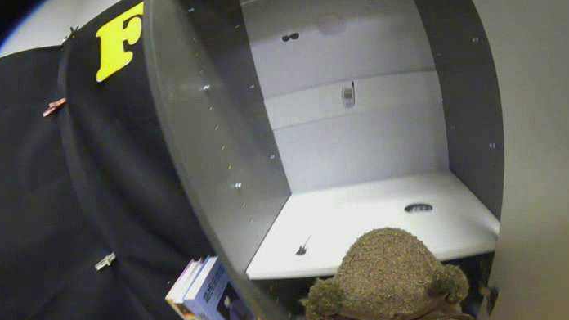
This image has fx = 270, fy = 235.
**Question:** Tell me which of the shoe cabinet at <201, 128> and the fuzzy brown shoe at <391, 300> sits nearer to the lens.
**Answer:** fuzzy brown shoe

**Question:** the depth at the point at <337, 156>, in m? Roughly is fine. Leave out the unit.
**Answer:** 0.55

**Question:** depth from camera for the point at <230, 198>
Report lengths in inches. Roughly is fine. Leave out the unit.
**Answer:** 13

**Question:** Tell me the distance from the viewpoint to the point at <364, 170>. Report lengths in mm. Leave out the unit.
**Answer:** 546

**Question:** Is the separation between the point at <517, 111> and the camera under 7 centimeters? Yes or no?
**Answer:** No.

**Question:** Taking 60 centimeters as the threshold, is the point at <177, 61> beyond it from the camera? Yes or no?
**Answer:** No.

